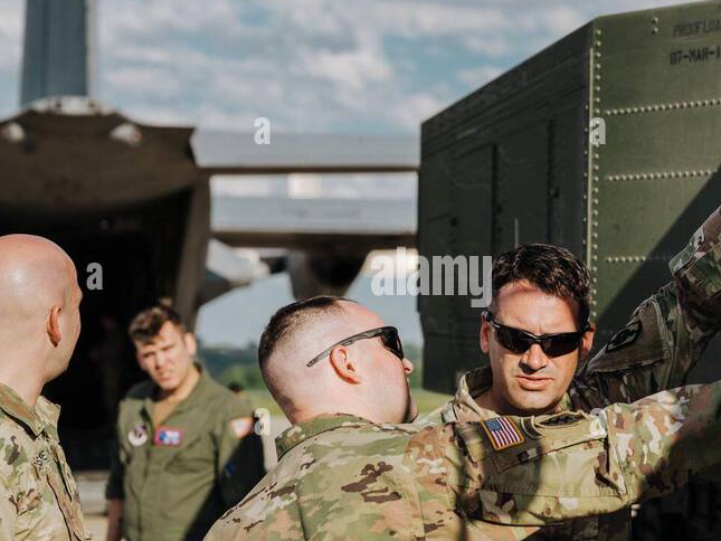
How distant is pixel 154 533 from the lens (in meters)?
5.38

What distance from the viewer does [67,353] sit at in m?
3.03

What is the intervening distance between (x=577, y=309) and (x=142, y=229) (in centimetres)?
1260

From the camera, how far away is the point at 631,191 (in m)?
5.06

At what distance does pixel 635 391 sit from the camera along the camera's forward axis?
138 inches

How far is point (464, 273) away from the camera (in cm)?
703

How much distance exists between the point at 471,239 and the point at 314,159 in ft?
26.4

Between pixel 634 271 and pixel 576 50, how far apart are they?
0.91m

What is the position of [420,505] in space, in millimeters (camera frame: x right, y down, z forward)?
(103, 403, 2354)

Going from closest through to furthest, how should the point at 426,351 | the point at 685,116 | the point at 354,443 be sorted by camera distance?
the point at 354,443, the point at 685,116, the point at 426,351

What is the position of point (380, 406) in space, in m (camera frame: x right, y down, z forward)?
(0.04, 0.25, 2.53)

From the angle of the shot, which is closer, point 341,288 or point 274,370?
point 274,370

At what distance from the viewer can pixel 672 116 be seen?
16.1ft

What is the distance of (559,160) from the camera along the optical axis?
5.53 meters

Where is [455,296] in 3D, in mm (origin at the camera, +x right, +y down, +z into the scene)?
(500, 138, 7258)

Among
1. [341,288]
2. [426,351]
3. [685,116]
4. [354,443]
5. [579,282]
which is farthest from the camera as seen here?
[341,288]

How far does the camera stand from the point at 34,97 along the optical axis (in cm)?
1515

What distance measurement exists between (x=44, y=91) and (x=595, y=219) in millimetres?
10685

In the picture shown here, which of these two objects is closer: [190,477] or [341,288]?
[190,477]

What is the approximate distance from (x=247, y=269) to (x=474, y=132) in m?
10.4

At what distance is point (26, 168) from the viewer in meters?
13.2

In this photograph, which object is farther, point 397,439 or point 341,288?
point 341,288

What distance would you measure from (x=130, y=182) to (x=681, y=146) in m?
9.46
